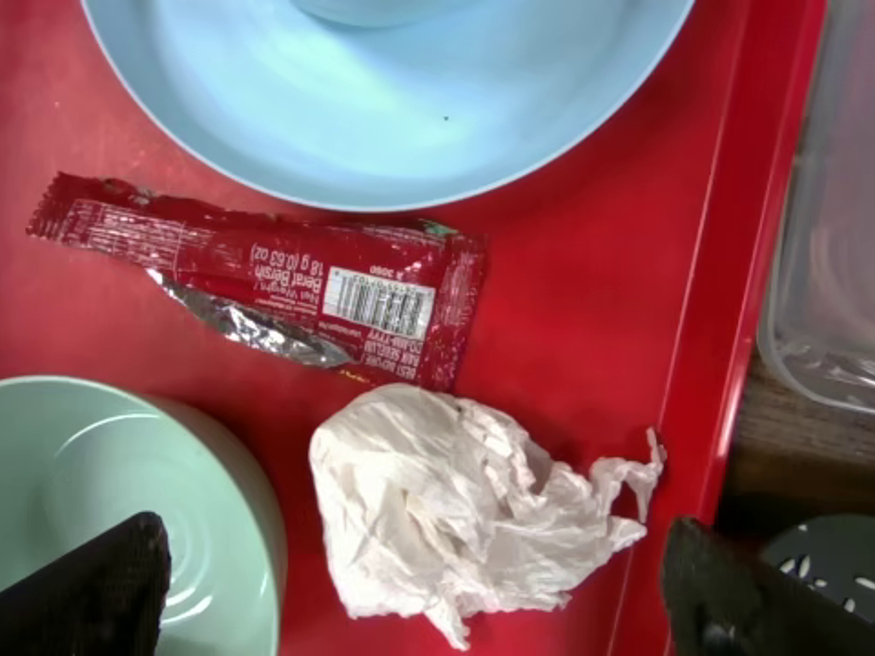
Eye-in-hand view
Question: To drag the green bowl located at column 44, row 454 toward the middle of the image, which side of it do you hold, left or right? Answer in JSON.
Answer: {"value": "right"}

Question: If the image were rotated by four quarter turns, would the green bowl located at column 44, row 454 sit on the left or right? Answer in JSON.
Answer: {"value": "left"}

